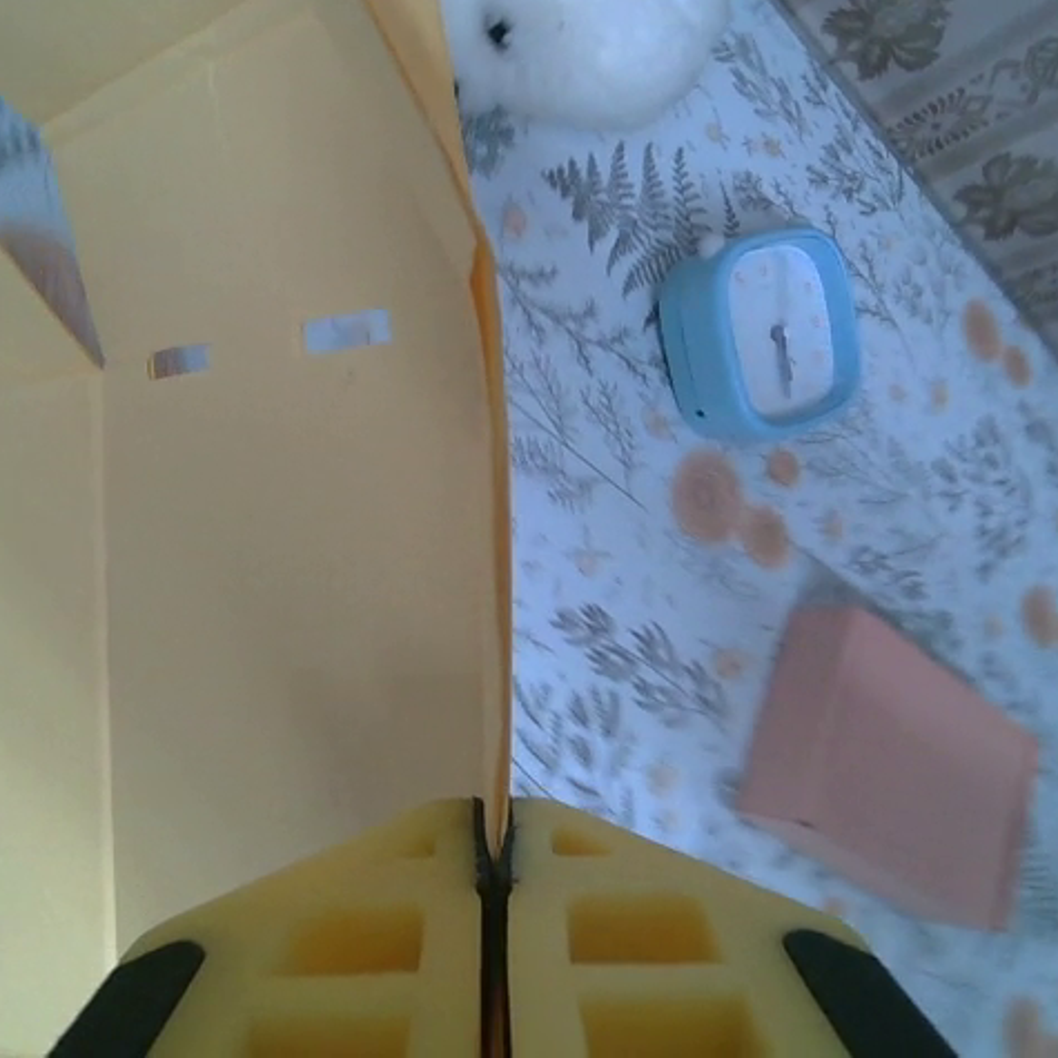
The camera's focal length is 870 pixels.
Q1. To push the clock away from the white plush toy, which side of the clock does my hand go on, right or left, from the camera's view?
A1. left

Q2. If the wrist camera were aimed at the clock, which way should it pan to aim at the white plush toy, right or left?
A2. left

Q3. If the image were rotated by two quarter turns, would the pink block at (x=885, y=769) sit on the right or left?
A3. left

Q4. If you stood in front of the camera, facing it, which way, left or right, would you turn your head to look straight at the pink block at (x=885, y=769)?
A4. left

